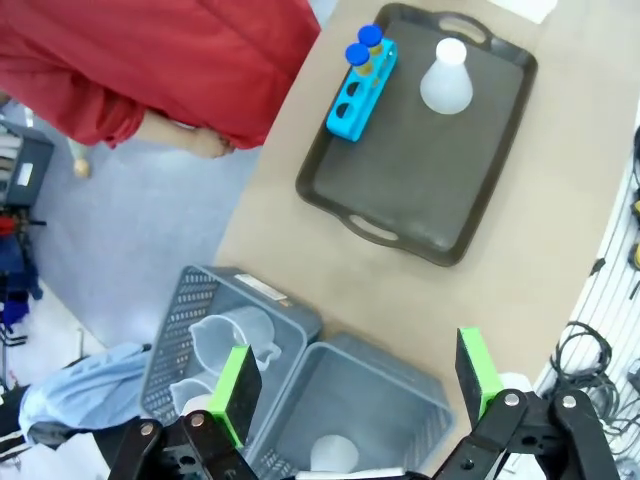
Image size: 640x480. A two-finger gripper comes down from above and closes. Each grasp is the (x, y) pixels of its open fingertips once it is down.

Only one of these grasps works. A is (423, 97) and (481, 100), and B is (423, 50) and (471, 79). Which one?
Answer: B

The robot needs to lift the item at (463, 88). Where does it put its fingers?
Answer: [[421, 62], [478, 63]]

